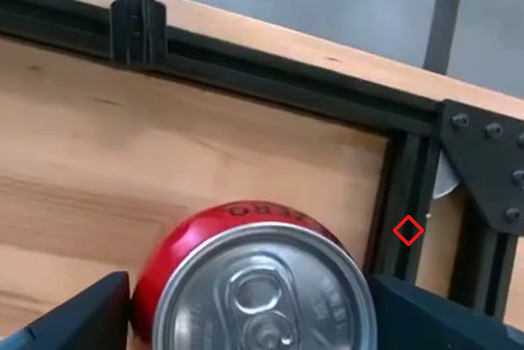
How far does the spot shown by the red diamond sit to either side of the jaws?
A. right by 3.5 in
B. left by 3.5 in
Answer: A. right by 3.5 in
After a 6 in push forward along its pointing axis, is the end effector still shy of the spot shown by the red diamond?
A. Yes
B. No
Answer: B. No
